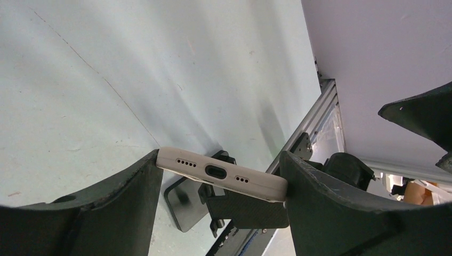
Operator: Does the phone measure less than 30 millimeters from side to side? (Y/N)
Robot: Y
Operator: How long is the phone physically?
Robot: approximately 71 millimeters
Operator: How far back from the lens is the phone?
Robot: approximately 114 millimeters
